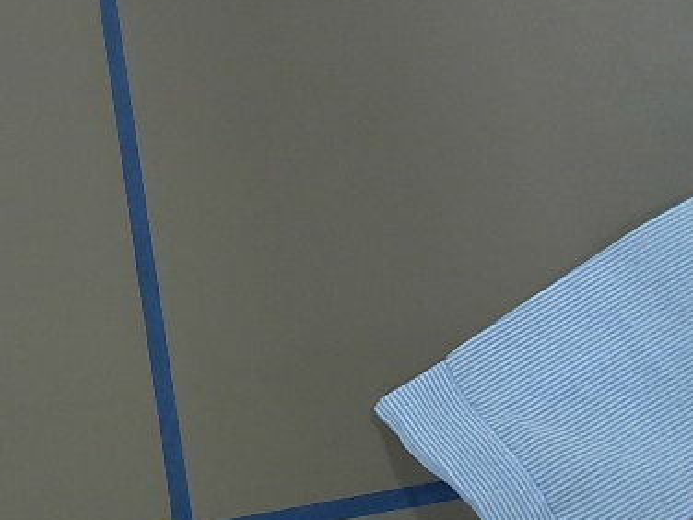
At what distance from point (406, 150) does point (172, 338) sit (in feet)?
0.425

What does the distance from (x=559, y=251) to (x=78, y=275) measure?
198 mm

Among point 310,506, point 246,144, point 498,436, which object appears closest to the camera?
point 310,506

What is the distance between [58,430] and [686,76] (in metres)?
0.317

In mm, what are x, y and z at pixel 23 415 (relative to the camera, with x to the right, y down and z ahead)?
(-120, 58, 307)

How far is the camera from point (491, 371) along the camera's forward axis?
34.2cm

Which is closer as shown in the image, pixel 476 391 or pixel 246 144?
pixel 476 391

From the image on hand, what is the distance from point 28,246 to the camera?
331mm

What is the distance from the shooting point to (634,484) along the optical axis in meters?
0.336

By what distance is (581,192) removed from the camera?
15.02 inches

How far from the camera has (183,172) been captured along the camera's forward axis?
0.353m

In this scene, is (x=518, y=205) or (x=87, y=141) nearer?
(x=87, y=141)

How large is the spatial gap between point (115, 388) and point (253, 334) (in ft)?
0.187

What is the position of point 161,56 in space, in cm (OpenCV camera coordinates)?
(-8.0, -8.8, 37.1)

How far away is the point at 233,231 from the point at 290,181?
33 millimetres

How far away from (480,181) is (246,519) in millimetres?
172

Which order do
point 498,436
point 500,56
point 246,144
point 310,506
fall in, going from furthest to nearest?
1. point 500,56
2. point 246,144
3. point 498,436
4. point 310,506

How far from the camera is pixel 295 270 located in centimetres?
34.6

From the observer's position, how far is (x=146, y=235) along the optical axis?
34.1 cm

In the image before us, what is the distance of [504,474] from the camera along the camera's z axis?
1.074 feet

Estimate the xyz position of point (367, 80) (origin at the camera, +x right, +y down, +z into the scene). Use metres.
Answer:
(0.009, -0.078, 0.384)

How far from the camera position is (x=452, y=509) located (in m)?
0.320

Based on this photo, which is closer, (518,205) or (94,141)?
(94,141)
